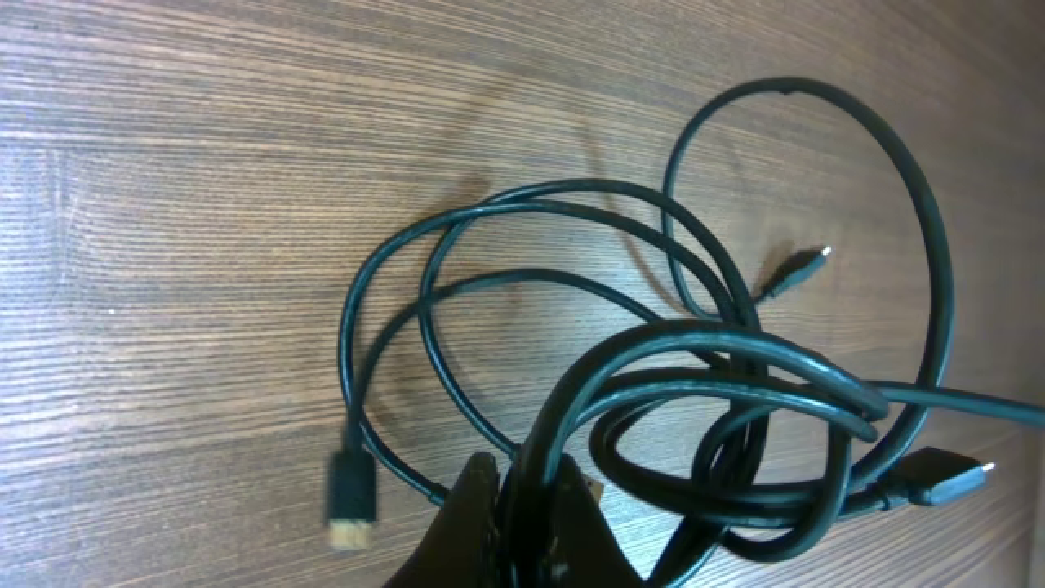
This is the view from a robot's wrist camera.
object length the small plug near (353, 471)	4 cm.
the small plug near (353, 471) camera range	22 cm.
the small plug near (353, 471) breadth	2 cm.
